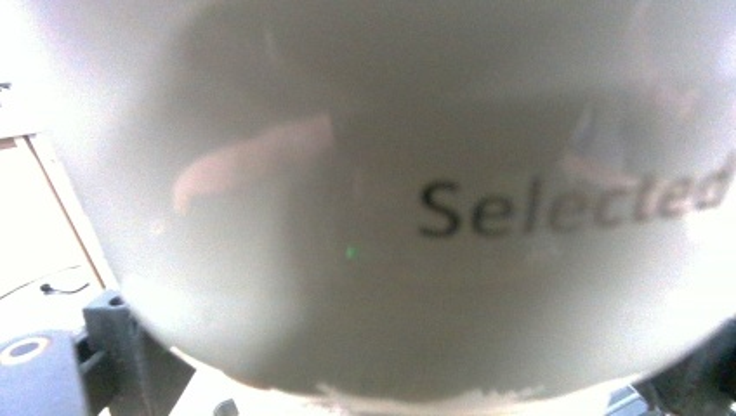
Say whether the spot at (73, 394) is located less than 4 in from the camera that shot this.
yes
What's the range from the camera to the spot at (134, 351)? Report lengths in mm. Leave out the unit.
76
